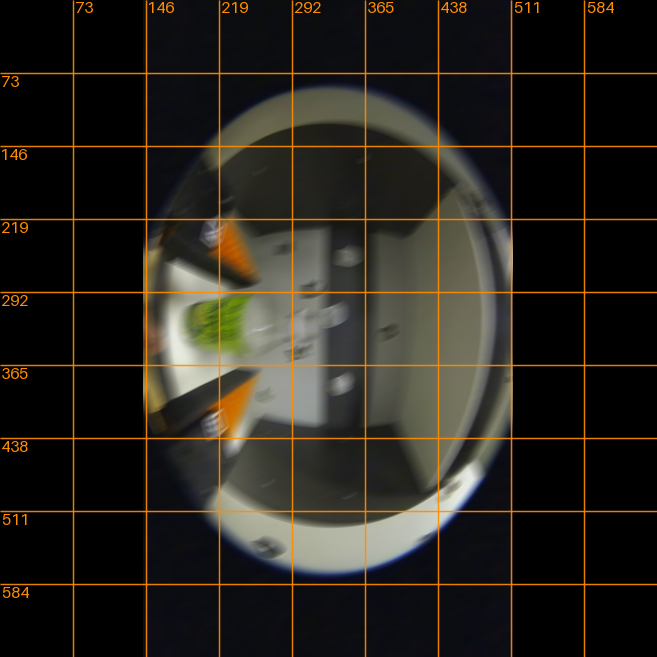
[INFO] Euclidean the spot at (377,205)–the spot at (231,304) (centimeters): 29.4
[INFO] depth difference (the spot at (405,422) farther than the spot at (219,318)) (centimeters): 18.2
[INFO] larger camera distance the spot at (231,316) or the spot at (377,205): spot at (377,205)
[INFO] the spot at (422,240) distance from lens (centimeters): 24.7
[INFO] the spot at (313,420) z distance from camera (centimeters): 37.0
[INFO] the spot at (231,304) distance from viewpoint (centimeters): 12.7
